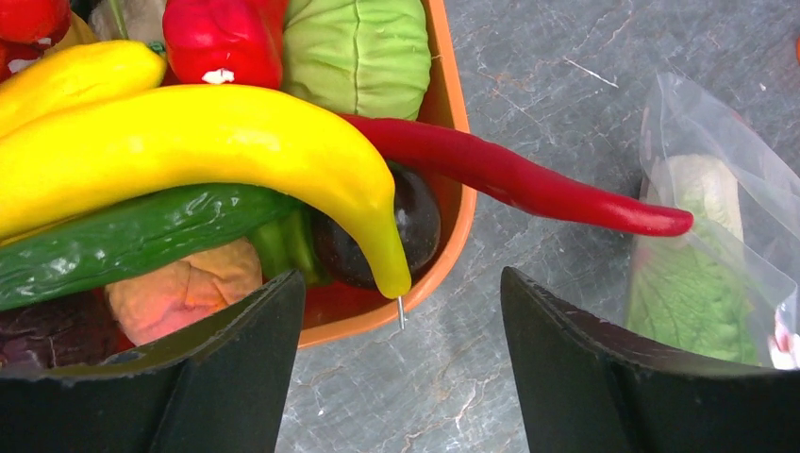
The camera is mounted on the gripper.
- the yellow banana at x=107, y=70 depth along approach from fingertips: 4.9 cm.
- gripper lateral delta to the yellow banana at x=107, y=70: Left 10.0 cm.
- TCP approach distance the vegetable at x=431, y=148: 4.4 cm.
- L/R of the vegetable at x=431, y=148 w.r.t. gripper: Right.
